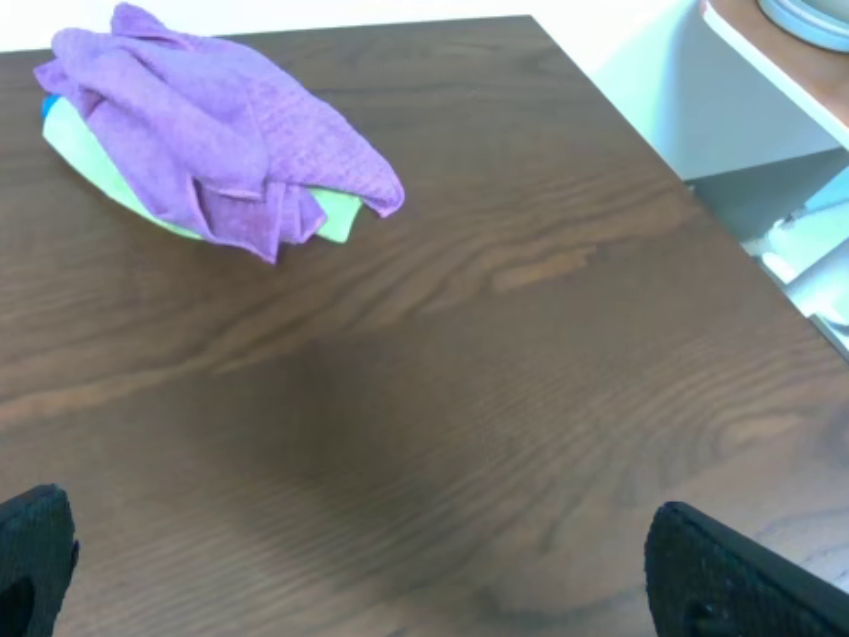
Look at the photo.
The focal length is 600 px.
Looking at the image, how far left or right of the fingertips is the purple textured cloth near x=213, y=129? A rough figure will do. left: 9 centimetres
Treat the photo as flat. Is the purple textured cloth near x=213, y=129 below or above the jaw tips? above
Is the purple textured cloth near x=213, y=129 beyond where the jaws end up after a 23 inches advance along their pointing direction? no
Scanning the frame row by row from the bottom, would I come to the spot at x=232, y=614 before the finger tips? yes
